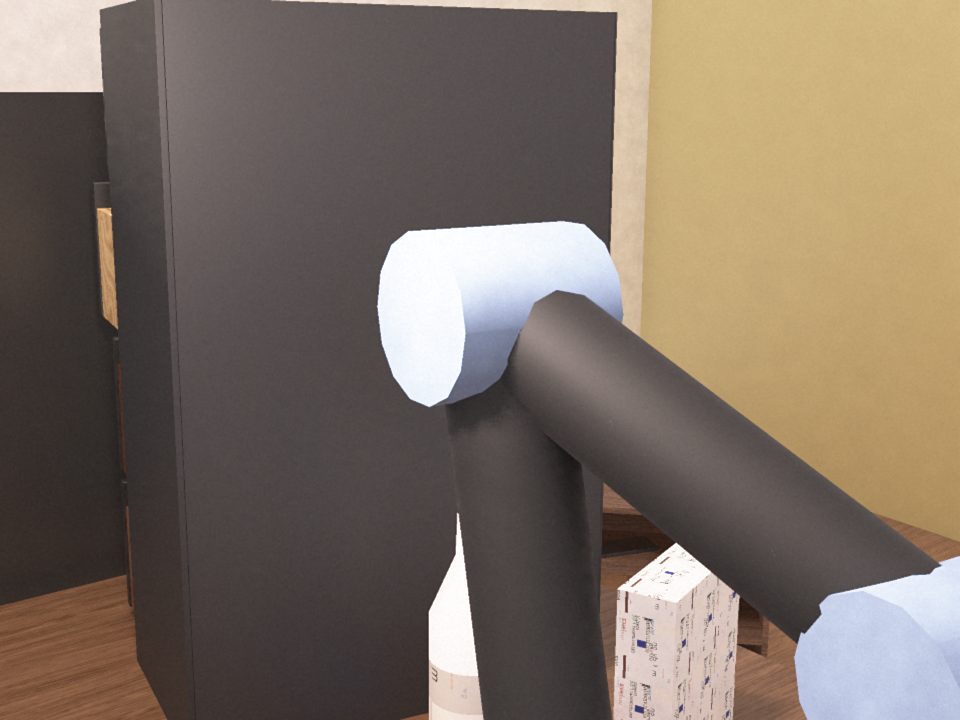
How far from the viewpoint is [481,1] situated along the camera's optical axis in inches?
183.64

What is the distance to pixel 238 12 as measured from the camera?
1.02 metres

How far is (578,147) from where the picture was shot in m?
1.19

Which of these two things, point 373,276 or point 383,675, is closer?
point 373,276

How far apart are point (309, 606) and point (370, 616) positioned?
6.4cm

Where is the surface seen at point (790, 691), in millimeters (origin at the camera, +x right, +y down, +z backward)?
(320, 342, -1290)

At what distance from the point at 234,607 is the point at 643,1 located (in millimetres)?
4431

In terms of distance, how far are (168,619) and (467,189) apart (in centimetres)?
48.9

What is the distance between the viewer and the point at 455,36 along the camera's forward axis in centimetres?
111.1

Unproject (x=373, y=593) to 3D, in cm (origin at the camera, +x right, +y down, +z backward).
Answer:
(-10.1, 22.2, -118.6)

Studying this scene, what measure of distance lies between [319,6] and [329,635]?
569mm

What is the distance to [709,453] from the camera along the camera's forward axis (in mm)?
693

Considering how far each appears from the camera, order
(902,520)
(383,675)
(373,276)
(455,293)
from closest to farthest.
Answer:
(455,293) < (373,276) < (383,675) < (902,520)

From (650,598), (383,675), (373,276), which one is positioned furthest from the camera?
(383,675)

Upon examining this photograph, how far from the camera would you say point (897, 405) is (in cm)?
441.0

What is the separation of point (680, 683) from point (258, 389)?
0.45 meters

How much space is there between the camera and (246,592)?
3.698 ft

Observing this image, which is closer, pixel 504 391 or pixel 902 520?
pixel 504 391

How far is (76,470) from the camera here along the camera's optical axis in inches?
61.54

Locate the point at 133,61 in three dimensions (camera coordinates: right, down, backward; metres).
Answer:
(-0.300, -0.259, -1.084)

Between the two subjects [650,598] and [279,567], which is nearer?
[650,598]

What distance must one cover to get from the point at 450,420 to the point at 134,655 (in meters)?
0.73

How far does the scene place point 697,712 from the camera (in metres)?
1.12
